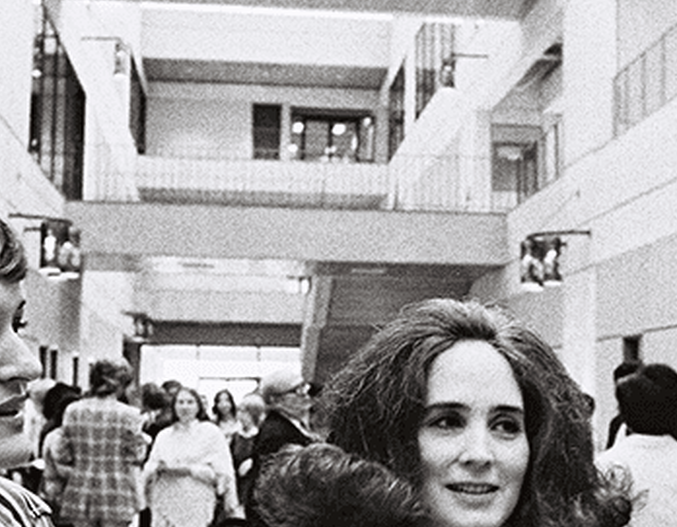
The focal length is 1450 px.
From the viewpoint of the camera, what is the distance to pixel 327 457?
225 cm

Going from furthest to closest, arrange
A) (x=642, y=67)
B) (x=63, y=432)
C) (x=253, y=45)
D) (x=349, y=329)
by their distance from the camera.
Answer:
(x=253, y=45) → (x=349, y=329) → (x=642, y=67) → (x=63, y=432)

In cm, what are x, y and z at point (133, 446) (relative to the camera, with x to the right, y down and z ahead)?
(-120, 108, 860)

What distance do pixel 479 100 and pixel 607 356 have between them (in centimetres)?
997

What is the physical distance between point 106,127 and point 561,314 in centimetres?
1353

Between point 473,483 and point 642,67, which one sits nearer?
point 473,483

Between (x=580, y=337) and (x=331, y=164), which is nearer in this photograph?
(x=580, y=337)

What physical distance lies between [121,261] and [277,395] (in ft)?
58.2

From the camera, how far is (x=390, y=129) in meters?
42.2

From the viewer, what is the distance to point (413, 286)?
87.1 ft

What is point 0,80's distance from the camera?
1750 centimetres

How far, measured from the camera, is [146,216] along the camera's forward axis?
2287 centimetres

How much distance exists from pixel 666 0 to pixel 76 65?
1120 cm

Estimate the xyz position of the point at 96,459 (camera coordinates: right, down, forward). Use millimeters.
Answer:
(-1416, 1154, 8581)

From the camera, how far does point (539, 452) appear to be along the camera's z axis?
2167 mm

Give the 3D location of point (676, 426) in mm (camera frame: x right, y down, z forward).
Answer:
(1357, 657, 5735)

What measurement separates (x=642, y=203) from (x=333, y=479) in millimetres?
15290

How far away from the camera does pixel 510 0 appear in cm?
2264

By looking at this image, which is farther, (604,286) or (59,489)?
(604,286)

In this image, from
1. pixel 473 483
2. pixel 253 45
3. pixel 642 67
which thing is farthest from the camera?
pixel 253 45

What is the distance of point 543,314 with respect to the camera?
854 inches

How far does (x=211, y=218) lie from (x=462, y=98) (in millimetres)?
8272

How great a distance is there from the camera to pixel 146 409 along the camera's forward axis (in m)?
15.5
